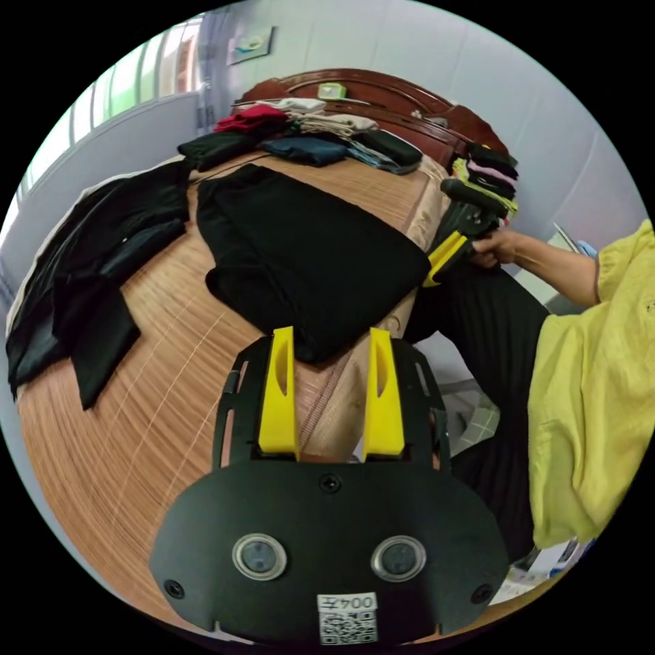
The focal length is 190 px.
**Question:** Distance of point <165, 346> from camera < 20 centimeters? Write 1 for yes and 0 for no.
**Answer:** 0

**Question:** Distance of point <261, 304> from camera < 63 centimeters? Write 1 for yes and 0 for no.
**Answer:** 1

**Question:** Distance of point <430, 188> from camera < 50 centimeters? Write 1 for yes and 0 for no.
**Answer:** 0

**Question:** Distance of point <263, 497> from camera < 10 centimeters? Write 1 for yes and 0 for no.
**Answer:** 1

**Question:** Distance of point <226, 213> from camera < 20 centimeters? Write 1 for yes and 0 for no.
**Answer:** 0

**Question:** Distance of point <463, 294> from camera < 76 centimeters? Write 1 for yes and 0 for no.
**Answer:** 1

